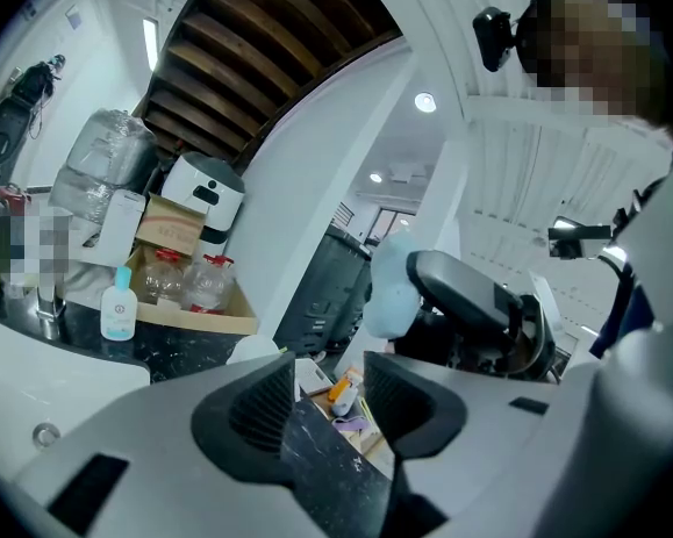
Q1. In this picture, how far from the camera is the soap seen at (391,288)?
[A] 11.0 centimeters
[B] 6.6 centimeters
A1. A

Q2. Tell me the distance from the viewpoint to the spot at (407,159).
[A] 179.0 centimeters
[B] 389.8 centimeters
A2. B

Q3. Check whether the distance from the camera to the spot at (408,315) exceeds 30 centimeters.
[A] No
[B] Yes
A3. A

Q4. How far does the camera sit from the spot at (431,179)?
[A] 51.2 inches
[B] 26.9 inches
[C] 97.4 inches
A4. A

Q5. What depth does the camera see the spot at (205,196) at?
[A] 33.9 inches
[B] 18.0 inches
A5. A

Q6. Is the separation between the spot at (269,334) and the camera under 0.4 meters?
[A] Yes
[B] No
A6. B

